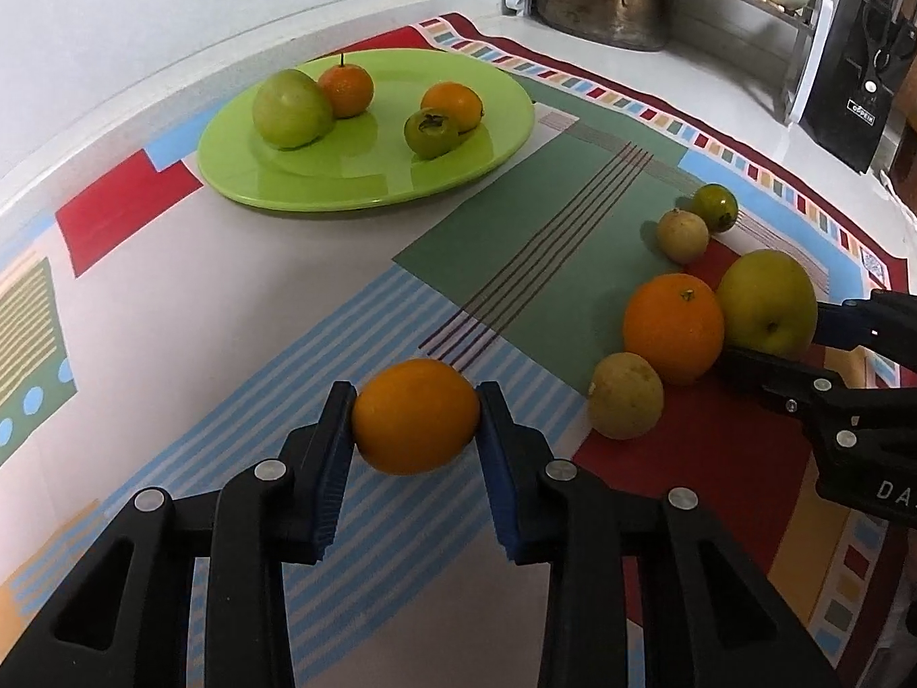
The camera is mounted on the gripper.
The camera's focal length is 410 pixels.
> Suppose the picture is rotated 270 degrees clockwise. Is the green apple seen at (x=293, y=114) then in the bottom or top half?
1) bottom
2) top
1) bottom
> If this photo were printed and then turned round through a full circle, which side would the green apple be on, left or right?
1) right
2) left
2) left
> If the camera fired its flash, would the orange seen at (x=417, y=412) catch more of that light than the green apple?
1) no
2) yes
2) yes
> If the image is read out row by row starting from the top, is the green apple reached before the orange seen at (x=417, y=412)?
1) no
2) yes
2) yes
